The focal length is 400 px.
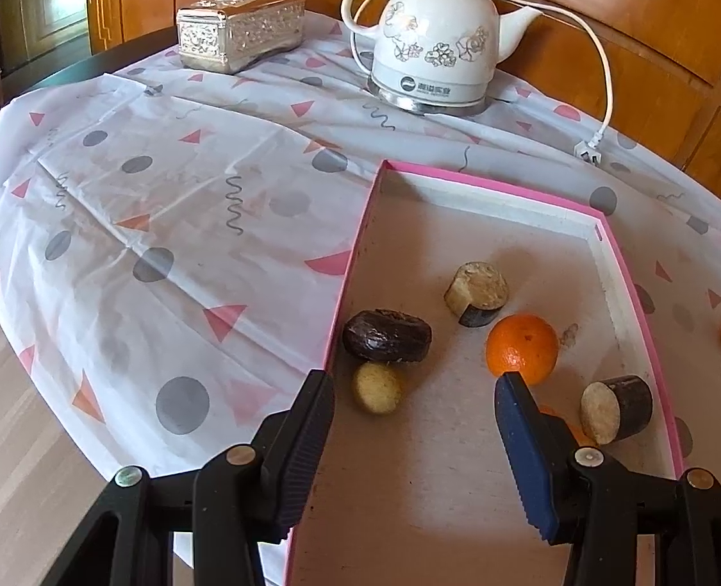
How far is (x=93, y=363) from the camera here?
0.194 metres

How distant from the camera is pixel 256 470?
77 mm

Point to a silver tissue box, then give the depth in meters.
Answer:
(240, 28), 0.417 meters

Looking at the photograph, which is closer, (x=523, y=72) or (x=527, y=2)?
(x=527, y=2)

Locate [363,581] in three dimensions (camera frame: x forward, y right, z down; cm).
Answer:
(13.5, -0.3, 12.3)

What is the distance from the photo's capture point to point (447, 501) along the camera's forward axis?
161mm

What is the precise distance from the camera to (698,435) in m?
0.183

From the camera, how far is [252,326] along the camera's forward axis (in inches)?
8.47

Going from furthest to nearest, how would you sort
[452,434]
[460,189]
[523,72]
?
1. [523,72]
2. [460,189]
3. [452,434]

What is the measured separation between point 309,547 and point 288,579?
1.21 inches

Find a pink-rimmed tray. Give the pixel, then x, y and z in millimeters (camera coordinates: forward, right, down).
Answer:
(480, 513), at (157, 53, 104)

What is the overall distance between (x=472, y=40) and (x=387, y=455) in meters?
0.399

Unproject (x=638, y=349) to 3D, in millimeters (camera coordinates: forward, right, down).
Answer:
(202, 173, 38)

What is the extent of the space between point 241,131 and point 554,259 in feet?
0.995

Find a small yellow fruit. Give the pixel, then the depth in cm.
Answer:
(376, 387), 17.4 cm

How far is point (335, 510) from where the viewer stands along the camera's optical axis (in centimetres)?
15.6

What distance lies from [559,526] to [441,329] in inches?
6.54

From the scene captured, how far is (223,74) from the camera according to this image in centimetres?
45.0

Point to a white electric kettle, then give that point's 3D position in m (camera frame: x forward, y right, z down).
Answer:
[436, 41], at (0.348, 0.072, -0.265)

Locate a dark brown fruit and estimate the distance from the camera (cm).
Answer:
(388, 336), 17.7 cm

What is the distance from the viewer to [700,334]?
9.64 inches
